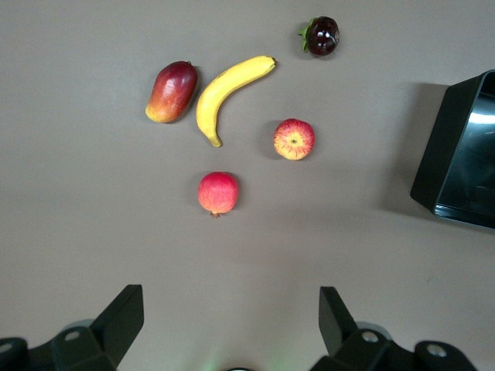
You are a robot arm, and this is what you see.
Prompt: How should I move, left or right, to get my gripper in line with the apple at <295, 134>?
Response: Right.

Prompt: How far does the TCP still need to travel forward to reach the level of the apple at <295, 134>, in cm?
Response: 36.7 cm.

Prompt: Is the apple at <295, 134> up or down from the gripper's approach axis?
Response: Up.

